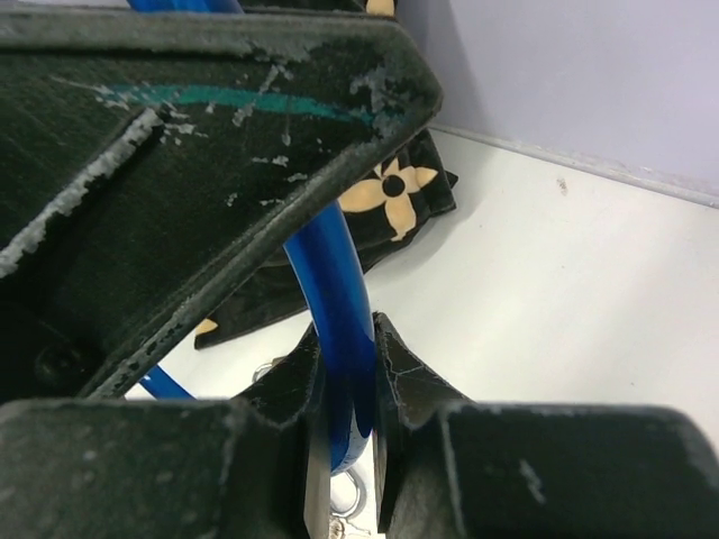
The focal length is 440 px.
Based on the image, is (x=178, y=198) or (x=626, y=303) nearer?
(x=178, y=198)

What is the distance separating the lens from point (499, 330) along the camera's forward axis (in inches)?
20.73

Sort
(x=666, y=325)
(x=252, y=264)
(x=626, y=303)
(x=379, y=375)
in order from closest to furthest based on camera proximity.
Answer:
(x=252, y=264) → (x=379, y=375) → (x=666, y=325) → (x=626, y=303)

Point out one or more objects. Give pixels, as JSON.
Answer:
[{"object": "blue cable", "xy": [337, 281]}]

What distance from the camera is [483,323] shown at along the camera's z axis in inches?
21.29

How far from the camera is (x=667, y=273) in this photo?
1.604ft

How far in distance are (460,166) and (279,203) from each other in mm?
702

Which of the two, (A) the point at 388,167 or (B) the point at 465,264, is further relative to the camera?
(B) the point at 465,264

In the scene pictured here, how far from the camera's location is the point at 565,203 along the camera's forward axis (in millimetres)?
598

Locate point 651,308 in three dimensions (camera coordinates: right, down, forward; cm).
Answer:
(31.8, 4.1, 47.3)

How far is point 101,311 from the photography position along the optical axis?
0.208 ft

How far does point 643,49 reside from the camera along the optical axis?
44.7cm

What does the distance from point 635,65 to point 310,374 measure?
0.54 meters

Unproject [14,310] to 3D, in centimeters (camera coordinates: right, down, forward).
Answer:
(-4.9, 0.6, 6.1)

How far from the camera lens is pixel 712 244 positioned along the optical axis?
0.49 metres

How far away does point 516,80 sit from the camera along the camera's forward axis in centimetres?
59.3

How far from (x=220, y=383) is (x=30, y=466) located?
0.66 m

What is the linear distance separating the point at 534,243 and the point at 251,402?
22.28 inches
